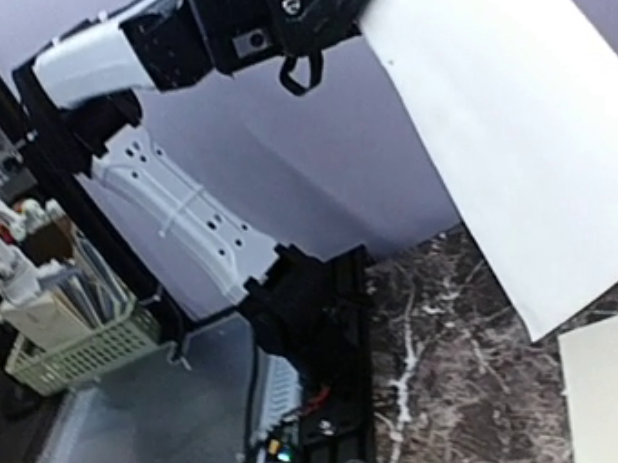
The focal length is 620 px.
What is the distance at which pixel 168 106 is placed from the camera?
722 millimetres

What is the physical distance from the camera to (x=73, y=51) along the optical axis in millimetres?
460

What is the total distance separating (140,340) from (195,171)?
0.941 ft

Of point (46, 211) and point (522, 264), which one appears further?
point (46, 211)

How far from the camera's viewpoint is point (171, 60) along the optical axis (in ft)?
1.210

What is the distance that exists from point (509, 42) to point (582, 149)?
1.15 inches

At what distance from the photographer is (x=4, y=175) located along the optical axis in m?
0.948

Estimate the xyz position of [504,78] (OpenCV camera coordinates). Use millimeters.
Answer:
(45, -35, 136)

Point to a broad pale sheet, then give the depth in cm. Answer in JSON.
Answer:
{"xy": [509, 97], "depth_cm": 13.7}

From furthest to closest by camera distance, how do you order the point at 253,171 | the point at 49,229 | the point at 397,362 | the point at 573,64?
the point at 49,229, the point at 253,171, the point at 397,362, the point at 573,64

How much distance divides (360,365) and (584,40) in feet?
1.822

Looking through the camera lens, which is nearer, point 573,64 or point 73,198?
point 573,64

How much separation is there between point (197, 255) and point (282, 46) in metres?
0.373

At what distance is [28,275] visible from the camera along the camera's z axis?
130.4cm

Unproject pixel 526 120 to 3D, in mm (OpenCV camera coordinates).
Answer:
(50, -25, 135)

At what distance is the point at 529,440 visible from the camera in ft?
1.494

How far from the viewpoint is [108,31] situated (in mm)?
413

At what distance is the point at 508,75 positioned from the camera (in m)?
0.135
